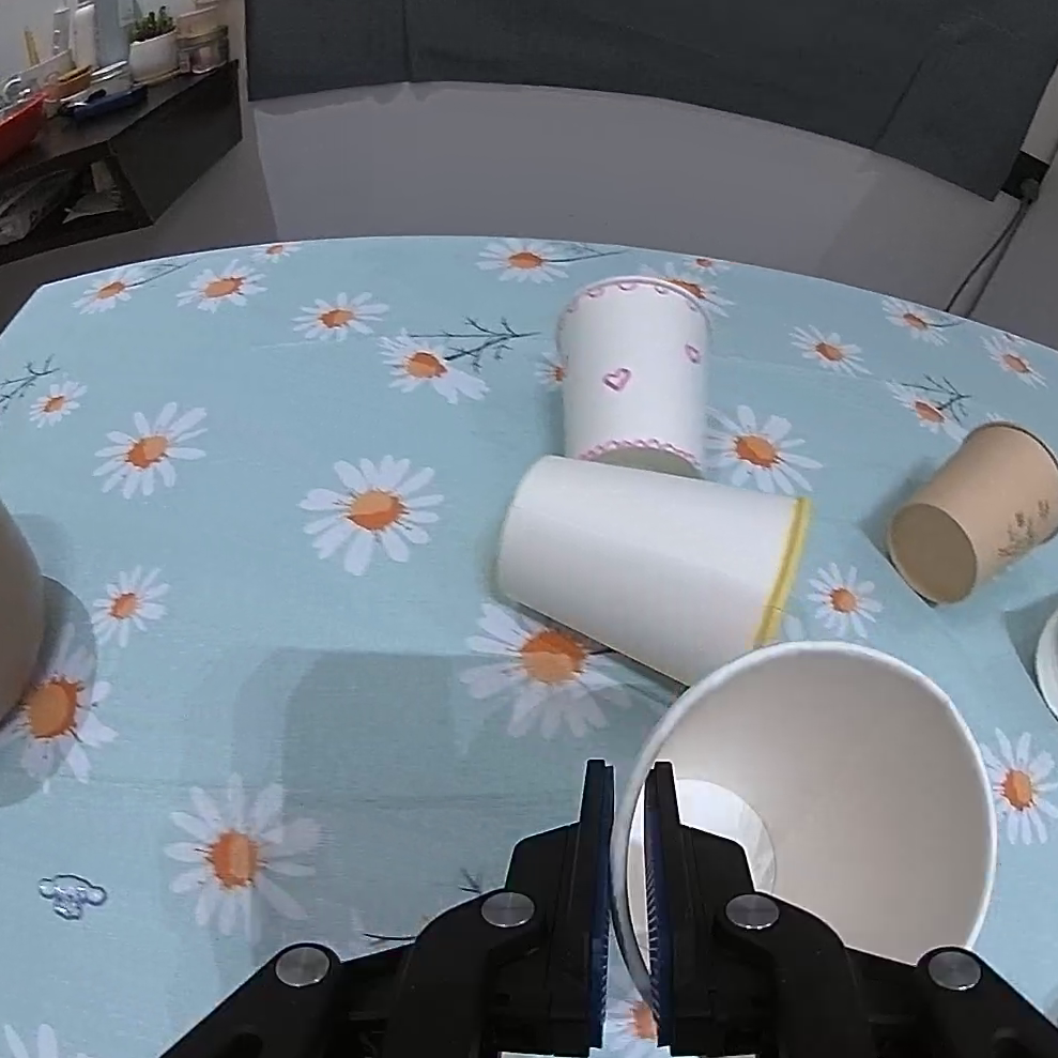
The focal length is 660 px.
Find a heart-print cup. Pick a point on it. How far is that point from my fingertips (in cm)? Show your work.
Where the fingertips would meet: at (621, 790), depth ≈ 13.1 cm
Heart-print cup: at (635, 378), depth ≈ 24.1 cm
Ahead = object depth - fingertip depth = 24.1 - 13.1 = 11.0 cm
Right of the fingertips ≈ 0.5 cm
Down from the fingertips ≈ -12.7 cm
Distance = √(ahead² + right² + down²) = √(11.0² + 0.5² + (-12.7)²) = 16.8 cm
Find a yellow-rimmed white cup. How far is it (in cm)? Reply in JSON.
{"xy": [650, 563], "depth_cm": 19.8}
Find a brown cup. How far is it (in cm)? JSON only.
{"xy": [983, 525], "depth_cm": 25.2}
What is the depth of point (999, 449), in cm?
27.2
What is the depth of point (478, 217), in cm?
83.8
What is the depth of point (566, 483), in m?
0.210
